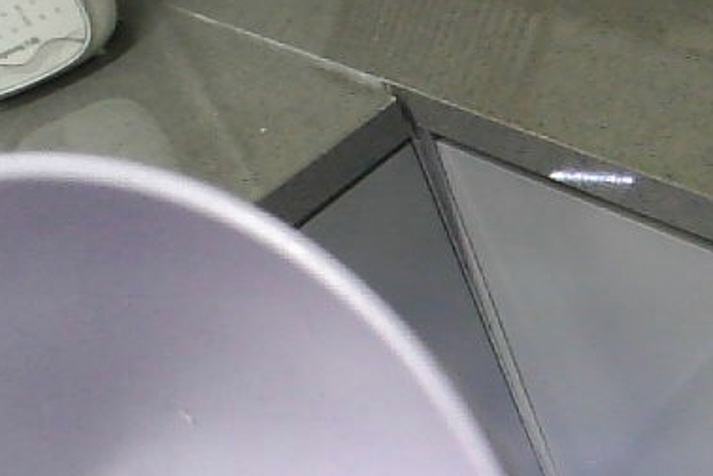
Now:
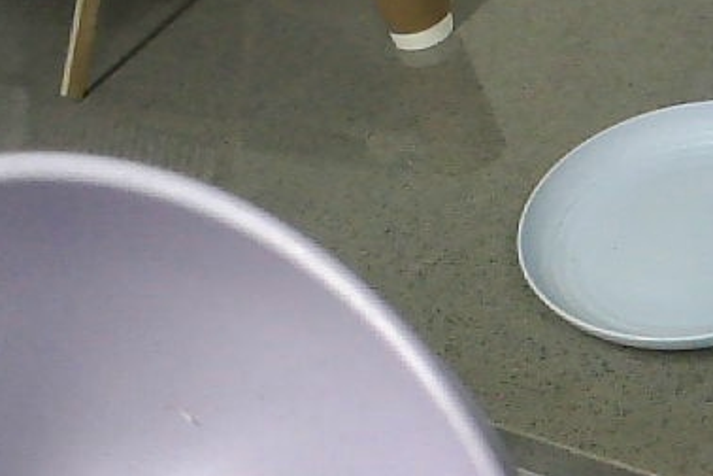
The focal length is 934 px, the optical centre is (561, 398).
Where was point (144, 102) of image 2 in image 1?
out of view
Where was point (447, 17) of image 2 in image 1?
out of view
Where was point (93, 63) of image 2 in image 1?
out of view
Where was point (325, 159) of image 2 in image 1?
[709, 12]
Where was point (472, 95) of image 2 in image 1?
out of view
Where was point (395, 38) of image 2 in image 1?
out of view
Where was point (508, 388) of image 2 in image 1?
out of view
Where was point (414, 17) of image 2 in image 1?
out of view
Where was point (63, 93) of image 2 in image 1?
out of view
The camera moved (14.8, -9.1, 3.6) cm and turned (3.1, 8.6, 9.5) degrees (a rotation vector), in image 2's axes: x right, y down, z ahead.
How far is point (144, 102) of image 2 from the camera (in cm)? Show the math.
Match in image 1: out of view, so can't triangulate
Depth ≈ 91.7 cm
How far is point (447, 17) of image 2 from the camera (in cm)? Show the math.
Match in image 1: out of view, so can't triangulate
Depth ≈ 86.6 cm
